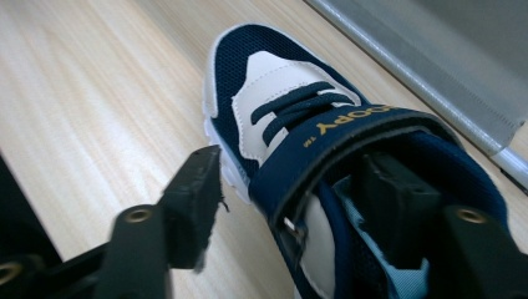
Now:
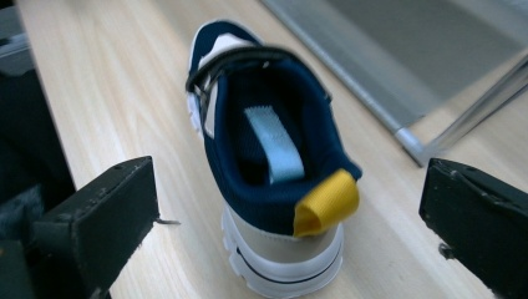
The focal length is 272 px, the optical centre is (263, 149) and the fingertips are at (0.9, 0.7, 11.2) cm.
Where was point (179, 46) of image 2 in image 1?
[176, 58]
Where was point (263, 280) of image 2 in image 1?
out of view
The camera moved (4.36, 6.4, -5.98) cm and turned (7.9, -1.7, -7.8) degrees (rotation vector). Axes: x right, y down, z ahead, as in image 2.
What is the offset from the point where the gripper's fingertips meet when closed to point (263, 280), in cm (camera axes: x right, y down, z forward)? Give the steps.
Match in image 1: out of view, so can't triangulate
Estimated depth ≈ 17.3 cm
Right of the camera = (x - centre x) * depth / focal length = (263 - 263) * 17.3 / 272 = 0.0 cm
Down from the camera = (y - centre y) * depth / focal length = (280 - 149) * 17.3 / 272 = 8.3 cm
From the fingertips = (right, down, depth) - fingertips = (0.0, 8.3, 17.3) - (0.9, 0.7, 11.2) = (-0.9, 7.6, 6.1) cm
If I closed now, would that point be between the fingertips? no
